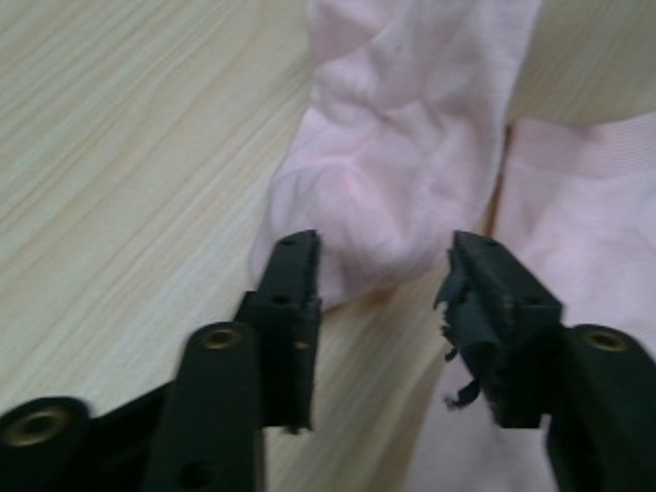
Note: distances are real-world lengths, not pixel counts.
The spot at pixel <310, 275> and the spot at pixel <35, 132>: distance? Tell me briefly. Just about 5.6 in.
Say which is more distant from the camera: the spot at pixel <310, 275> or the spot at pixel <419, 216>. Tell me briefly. The spot at pixel <419, 216> is the farther one.
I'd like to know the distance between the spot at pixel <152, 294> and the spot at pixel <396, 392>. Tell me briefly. Roughly 3.2 in in a straight line.
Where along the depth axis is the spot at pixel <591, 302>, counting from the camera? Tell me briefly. The spot at pixel <591, 302> sits about 4.8 in away.
